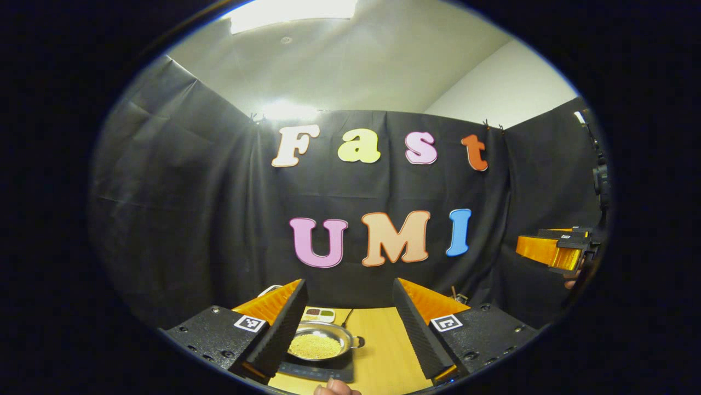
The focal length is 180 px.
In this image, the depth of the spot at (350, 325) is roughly 62.6 centimetres.
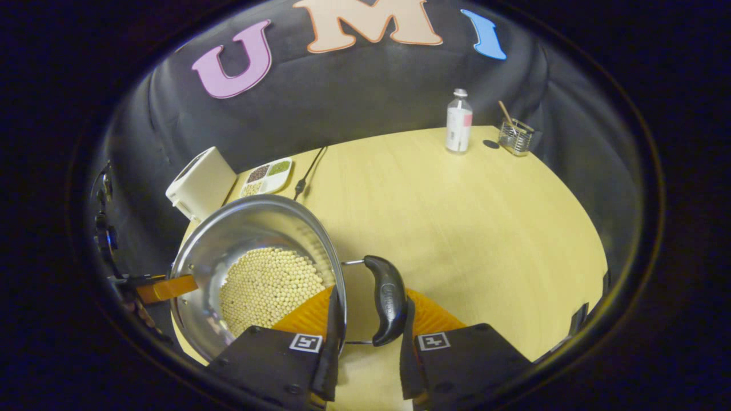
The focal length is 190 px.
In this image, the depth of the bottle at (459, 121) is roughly 33.8 centimetres.
